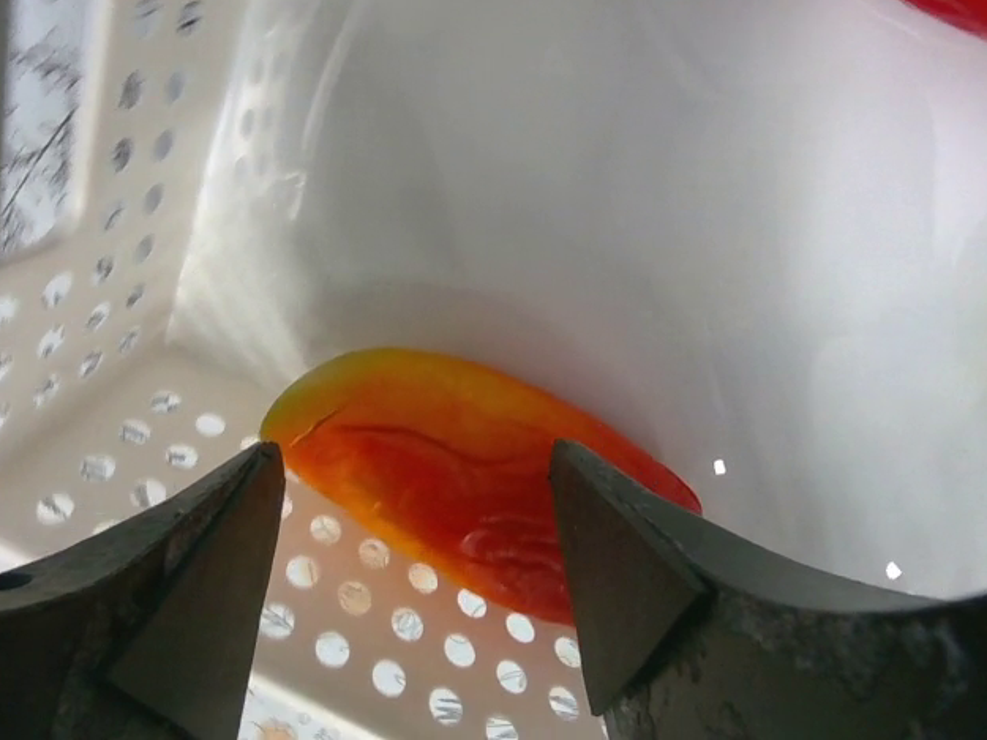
The separation between the fingertips and the white basket at (395, 125) measures 8 centimetres.
